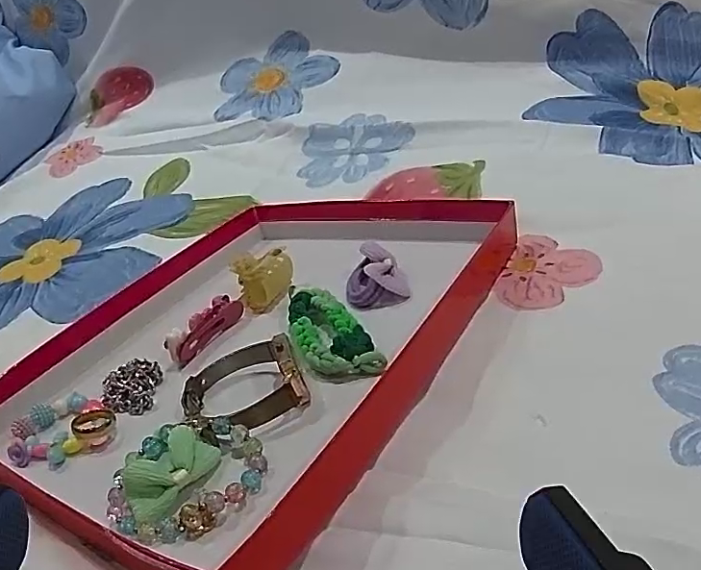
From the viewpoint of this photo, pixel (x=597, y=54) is 53.5 cm away.
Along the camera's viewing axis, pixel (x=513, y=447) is 22.0 cm out.
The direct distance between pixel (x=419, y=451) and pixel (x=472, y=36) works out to 48.2 cm.
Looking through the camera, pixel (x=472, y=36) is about 56.9 cm away.
